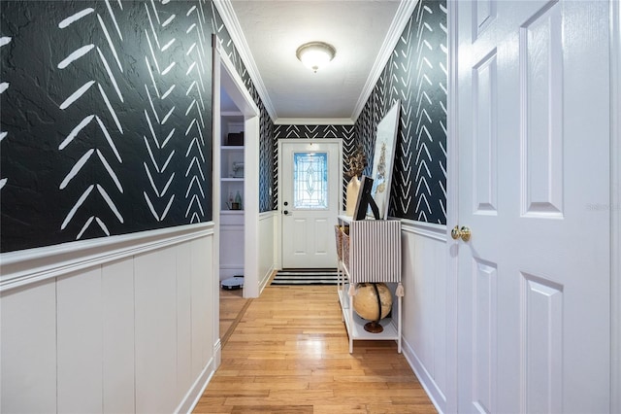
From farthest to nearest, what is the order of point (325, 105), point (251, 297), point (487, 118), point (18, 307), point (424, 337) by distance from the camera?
point (325, 105), point (251, 297), point (424, 337), point (487, 118), point (18, 307)

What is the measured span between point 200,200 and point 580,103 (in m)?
1.51

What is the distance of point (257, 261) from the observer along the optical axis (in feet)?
9.82

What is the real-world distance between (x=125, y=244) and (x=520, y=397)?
133cm

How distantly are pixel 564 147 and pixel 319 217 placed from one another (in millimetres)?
3604

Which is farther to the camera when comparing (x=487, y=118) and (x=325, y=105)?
(x=325, y=105)

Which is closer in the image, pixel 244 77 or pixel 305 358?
pixel 305 358

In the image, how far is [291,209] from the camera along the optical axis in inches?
167

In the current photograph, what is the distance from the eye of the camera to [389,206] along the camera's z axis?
2152 mm

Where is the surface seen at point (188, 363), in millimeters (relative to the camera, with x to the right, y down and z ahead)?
(-588, 757, 1307)

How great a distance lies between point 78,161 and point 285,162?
3.55m

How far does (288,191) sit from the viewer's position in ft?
13.9

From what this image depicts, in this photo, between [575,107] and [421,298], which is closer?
[575,107]

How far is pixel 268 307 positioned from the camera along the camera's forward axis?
2.68m

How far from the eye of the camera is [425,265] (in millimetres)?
1531

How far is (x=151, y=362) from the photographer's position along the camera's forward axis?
1018 mm

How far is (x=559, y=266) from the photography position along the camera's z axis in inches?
27.5

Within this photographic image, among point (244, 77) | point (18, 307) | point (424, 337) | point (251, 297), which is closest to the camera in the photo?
point (18, 307)

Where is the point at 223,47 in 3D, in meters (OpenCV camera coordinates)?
(-0.59, -1.08, 1.83)

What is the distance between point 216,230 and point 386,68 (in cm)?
194

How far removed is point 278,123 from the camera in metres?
4.19

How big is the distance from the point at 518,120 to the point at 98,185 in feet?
4.16

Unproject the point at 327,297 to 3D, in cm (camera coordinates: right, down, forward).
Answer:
(19, 100, 297)
